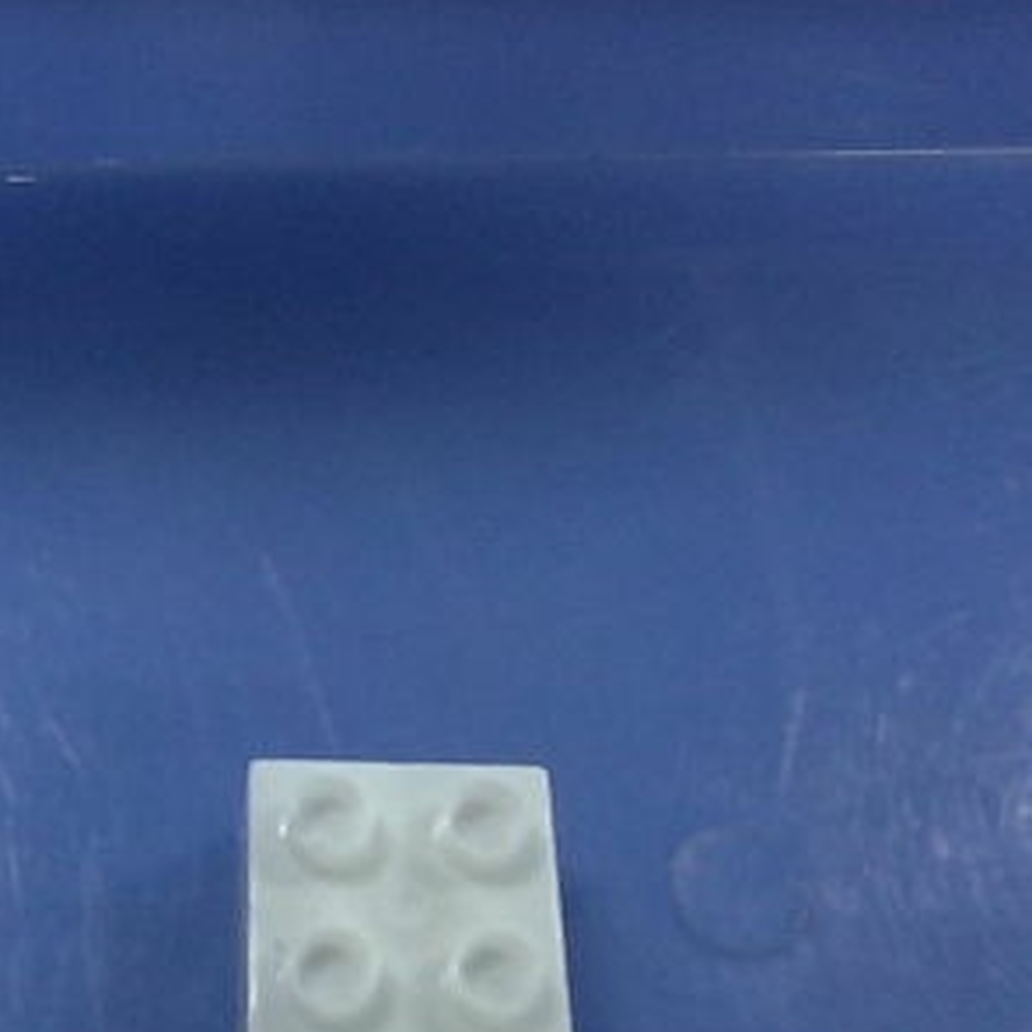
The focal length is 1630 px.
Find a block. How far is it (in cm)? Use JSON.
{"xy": [404, 928], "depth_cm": 16.5}
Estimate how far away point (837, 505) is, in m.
0.22
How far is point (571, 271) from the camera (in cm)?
23.4
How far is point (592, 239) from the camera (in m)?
0.24
